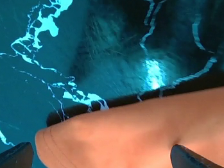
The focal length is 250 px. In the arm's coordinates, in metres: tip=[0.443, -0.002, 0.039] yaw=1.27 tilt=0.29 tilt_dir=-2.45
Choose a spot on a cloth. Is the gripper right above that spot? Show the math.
Cloth: at (207, 133)
Where the gripper would land: (108, 128)
Offset right in the picture ≈ 0.060 m
Offset up in the picture ≈ 0.008 m
Picture right, in the arm's axes = (cos(yaw), sin(yaw)) = (cos(1.27), sin(1.27)) = (0.296, 0.955)
Picture up, in the arm's axes = (-sin(yaw), cos(yaw)) = (-0.955, 0.296)
Move = offset right × picture right + offset up × picture up = 0.060 × (0.296, 0.955) + 0.008 × (-0.955, 0.296) = (0.010, 0.060) m
Goal = tip + move = (0.443, -0.002) + (0.010, 0.060) = (0.453, 0.058) m
Length of the move = √(0.010² + 0.060²) = 0.061 m
Lined up (within 0.02 m)? 0.061 ≥ 0.02, so no
